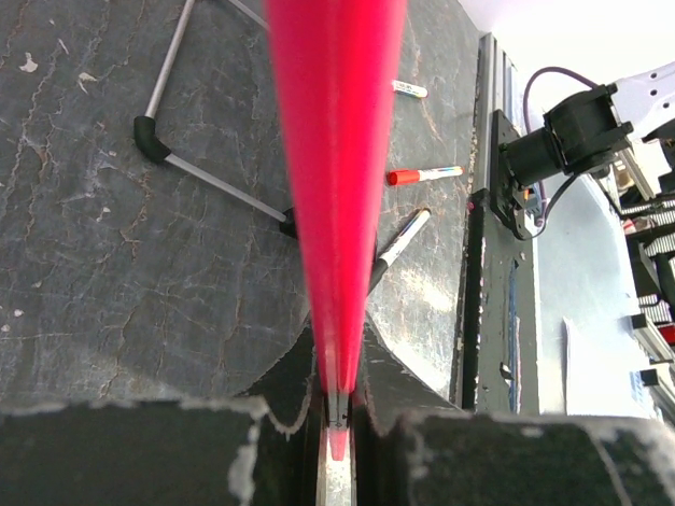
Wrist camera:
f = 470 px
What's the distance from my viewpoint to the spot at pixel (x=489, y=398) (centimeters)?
41.7 centimeters
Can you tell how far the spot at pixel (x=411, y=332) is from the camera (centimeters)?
36.8 centimeters
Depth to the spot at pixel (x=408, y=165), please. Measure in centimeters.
44.6 centimeters
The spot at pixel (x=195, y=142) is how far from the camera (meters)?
0.275 meters
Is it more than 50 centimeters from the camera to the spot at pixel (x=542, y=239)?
Yes
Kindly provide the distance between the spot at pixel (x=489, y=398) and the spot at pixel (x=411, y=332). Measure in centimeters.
11.6 centimeters
